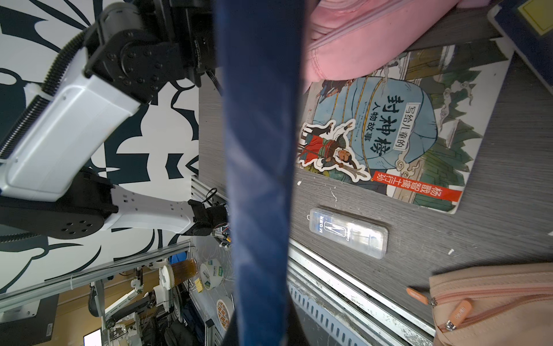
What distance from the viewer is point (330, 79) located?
1.017ft

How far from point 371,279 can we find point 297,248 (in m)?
0.151

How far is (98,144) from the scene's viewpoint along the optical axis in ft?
0.807

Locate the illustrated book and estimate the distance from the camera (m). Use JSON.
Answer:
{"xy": [404, 129], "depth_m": 0.256}

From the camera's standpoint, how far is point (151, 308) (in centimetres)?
120.1

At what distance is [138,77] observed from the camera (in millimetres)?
209

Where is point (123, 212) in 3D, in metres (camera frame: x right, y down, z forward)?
(-0.267, 0.067, 0.357)

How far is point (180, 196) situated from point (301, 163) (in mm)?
653

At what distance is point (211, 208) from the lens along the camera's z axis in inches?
22.59

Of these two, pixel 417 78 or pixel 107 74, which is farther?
pixel 417 78

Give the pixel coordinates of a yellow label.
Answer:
(540, 15)

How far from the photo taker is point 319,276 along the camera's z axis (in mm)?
382

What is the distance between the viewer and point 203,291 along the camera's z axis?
0.812m

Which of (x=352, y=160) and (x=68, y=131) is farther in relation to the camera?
(x=352, y=160)

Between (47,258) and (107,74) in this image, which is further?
(47,258)

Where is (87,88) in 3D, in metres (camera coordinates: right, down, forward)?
(-0.187, -0.082, 0.199)

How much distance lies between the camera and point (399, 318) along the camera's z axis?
28.0cm

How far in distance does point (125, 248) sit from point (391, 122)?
0.904 metres

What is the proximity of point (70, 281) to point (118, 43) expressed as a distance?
31.49 inches
